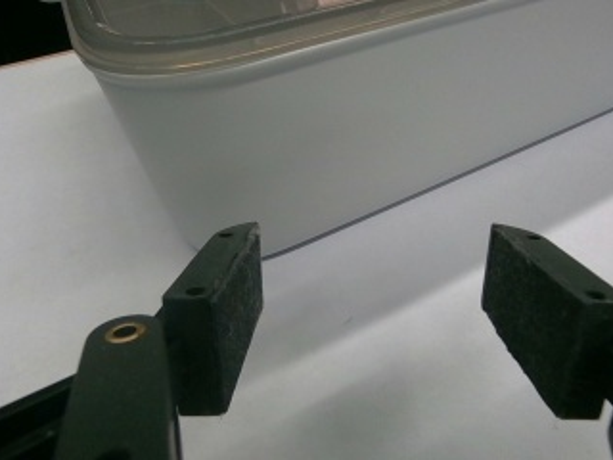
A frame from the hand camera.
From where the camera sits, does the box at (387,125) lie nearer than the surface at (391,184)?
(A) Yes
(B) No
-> A
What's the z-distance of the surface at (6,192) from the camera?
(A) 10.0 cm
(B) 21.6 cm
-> B
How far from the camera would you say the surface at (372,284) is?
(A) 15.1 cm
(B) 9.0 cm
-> A
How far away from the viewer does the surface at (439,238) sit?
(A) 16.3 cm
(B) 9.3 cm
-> A
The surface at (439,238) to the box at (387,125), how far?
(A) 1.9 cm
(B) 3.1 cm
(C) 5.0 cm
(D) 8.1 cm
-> C
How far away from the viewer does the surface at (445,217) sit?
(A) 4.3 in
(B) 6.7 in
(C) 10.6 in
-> B
